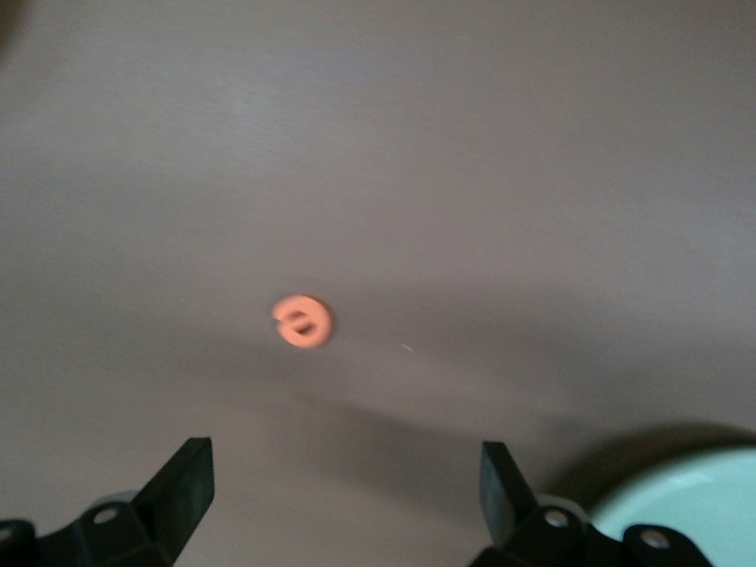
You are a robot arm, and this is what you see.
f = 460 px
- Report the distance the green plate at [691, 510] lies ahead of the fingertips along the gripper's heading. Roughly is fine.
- Around 0.05 m to go.
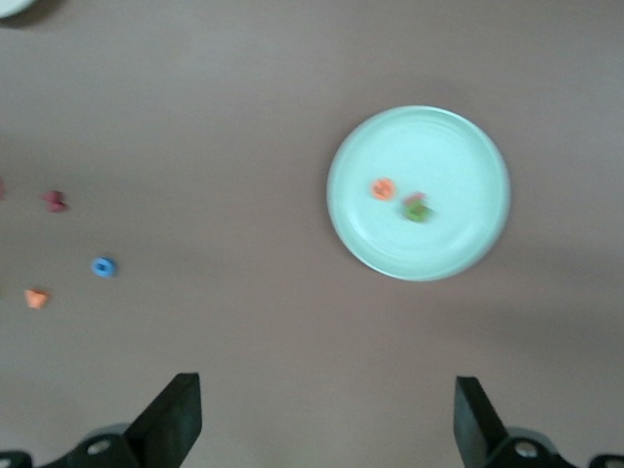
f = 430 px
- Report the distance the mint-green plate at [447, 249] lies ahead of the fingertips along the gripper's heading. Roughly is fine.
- Around 0.35 m to go.
